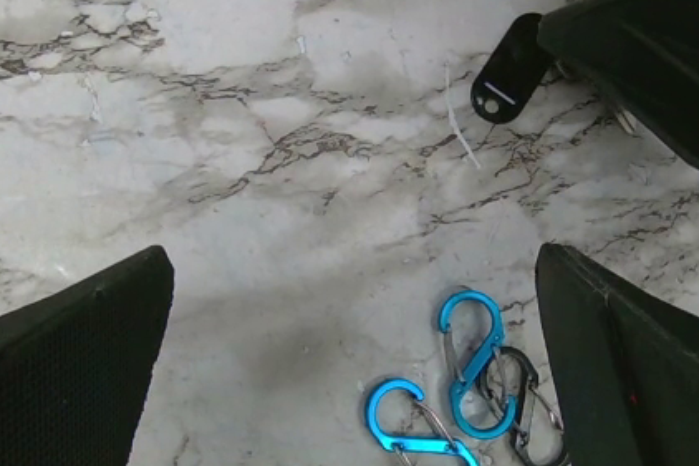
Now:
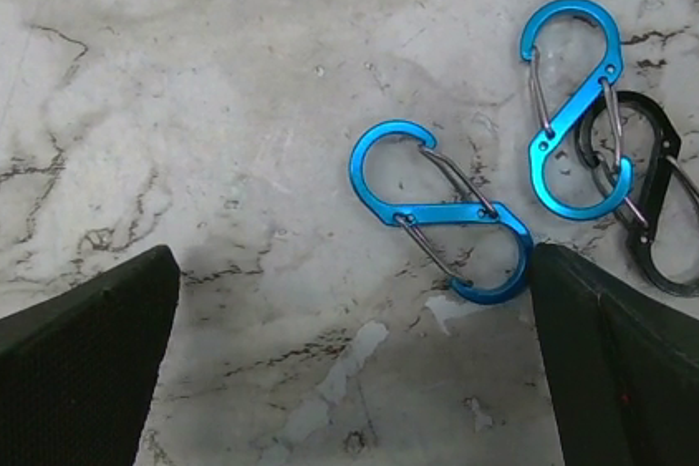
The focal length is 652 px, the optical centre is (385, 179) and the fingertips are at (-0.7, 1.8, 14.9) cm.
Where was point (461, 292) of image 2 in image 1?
out of view
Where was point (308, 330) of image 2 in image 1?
out of view
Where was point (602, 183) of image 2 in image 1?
[495, 409]
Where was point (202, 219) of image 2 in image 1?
out of view
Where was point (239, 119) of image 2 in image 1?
[249, 390]
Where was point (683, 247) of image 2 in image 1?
[543, 441]
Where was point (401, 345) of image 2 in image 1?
out of view
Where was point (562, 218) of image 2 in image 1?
[474, 438]
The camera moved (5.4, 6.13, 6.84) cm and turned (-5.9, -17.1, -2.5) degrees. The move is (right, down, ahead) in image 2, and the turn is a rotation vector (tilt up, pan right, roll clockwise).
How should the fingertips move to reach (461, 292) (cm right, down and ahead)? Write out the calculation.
In image 1: out of view, so can't triangulate
Depth by eye ≈ 15.3 cm
Right of the camera = (x - centre x) · depth / focal length = (461 - 385) · 15.3 / 652 = 1.8 cm
Down from the camera = (y - centre y) · depth / focal length = (292 - 179) · 15.3 / 652 = 2.7 cm
Offset = (right, down, depth) - fingertips = (1.8, 2.7, 15.3) - (-0.7, 1.8, 14.9) = (2.5, 0.9, 0.4) cm
If I closed now, would that point be between the fingertips? maybe
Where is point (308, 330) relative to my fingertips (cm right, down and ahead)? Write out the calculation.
In image 1: out of view, so can't triangulate
Depth by eye ≈ 15.5 cm
Right of the camera = (x - centre x) · depth / focal length = (308 - 385) · 15.5 / 652 = -1.8 cm
Down from the camera = (y - centre y) · depth / focal length = (330 - 179) · 15.5 / 652 = 3.6 cm
Offset = (right, down, depth) - fingertips = (-1.8, 3.6, 15.5) - (-0.7, 1.8, 14.9) = (-1.1, 1.8, 0.6) cm
If I closed now, would that point be between the fingertips? maybe
